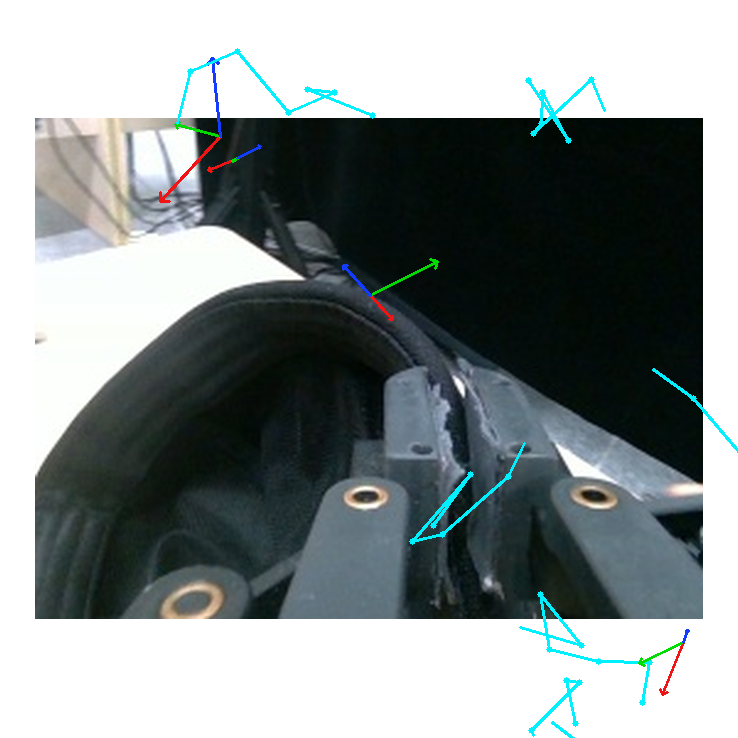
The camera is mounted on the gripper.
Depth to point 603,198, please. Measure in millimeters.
1040 mm
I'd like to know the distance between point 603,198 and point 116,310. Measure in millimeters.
940 mm
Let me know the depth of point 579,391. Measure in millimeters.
1234 mm
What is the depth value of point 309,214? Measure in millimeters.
1638 mm
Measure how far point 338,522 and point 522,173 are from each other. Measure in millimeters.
1194 mm
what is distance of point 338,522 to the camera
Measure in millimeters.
67 mm
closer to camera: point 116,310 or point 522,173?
point 116,310
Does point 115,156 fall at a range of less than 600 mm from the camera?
no
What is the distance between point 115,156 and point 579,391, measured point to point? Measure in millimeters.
1282 mm
